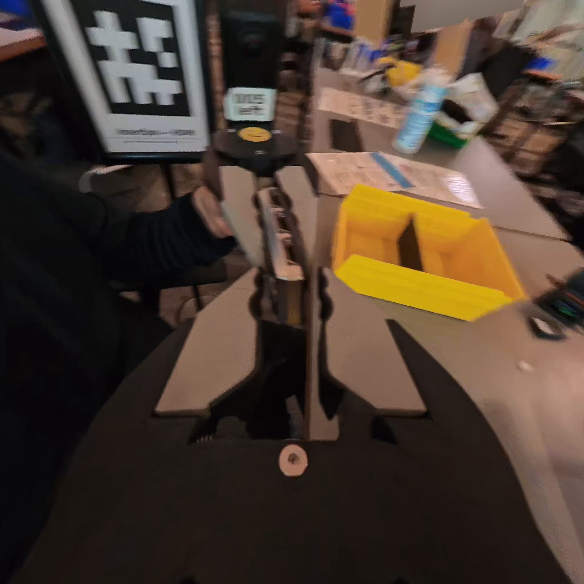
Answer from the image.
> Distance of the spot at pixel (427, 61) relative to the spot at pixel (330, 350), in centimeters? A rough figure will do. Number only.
223
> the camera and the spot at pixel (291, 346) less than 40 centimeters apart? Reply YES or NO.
NO.
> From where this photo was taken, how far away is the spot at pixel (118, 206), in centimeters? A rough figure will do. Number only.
38
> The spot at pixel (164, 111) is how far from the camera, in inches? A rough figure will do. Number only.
19
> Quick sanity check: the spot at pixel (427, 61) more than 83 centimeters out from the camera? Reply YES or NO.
YES.
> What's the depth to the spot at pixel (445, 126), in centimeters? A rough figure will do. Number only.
85
